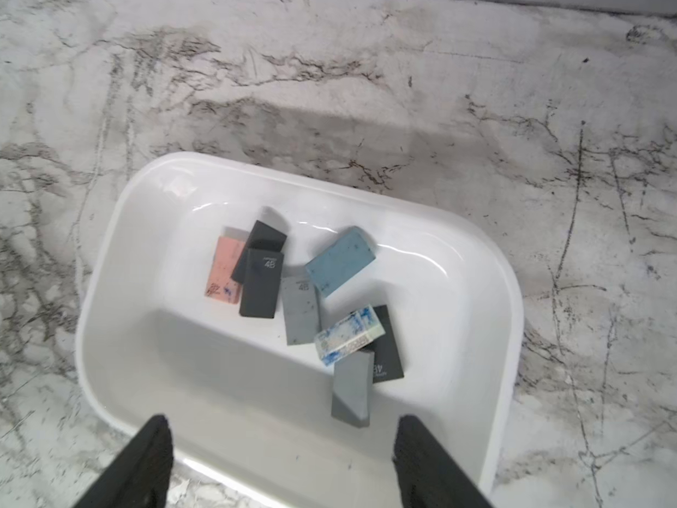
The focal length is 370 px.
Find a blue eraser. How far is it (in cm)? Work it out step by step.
Location: (343, 260)
Opposite edges: (313, 282), (366, 241)
Size in the image = √((366 − 313)² + (282 − 241)²) = 67 px
Physical size ≈ 4.5 cm
Depth = focal length × physical size / size in the image = 370 × 4.5 / 67 = 24.9 cm
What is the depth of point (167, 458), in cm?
9.5
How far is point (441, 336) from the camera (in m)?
0.24
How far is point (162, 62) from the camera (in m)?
0.34
